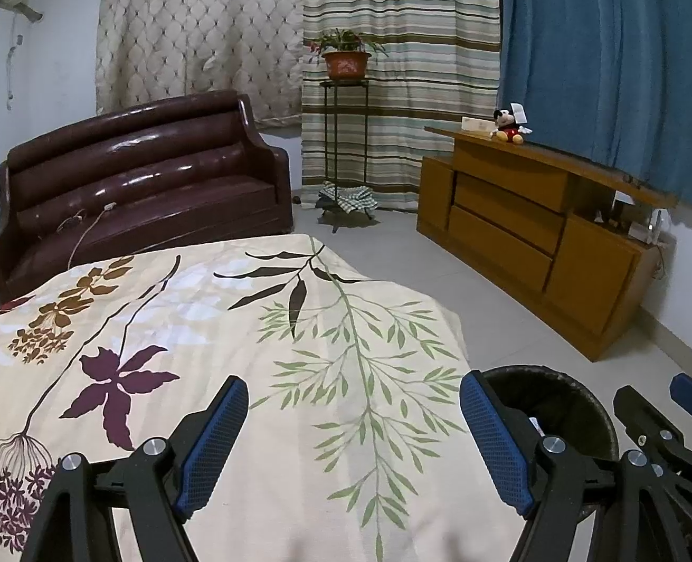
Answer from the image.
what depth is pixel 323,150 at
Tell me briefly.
219.6 centimetres from the camera.
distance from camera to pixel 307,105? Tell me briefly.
211.7 centimetres from the camera.
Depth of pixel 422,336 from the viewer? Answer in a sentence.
It's 29.7 centimetres away.
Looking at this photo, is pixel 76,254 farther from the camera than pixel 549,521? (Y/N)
Y
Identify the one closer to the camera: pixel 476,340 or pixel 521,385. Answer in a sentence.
Pixel 521,385 is the nearer one.
